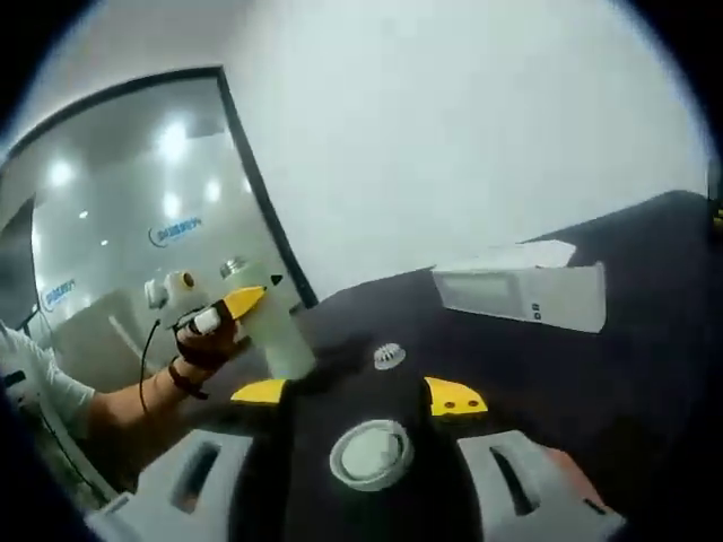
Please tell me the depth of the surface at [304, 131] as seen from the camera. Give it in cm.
Its depth is about 73.7 centimeters.
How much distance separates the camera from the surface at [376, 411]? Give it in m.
0.198 meters.
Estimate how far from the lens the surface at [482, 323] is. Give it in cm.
Around 25.4 centimeters.
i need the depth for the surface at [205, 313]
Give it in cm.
23.0 centimeters, roughly.
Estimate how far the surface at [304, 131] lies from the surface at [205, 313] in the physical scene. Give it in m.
Looks like 0.747 meters.
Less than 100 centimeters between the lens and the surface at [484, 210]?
Yep.
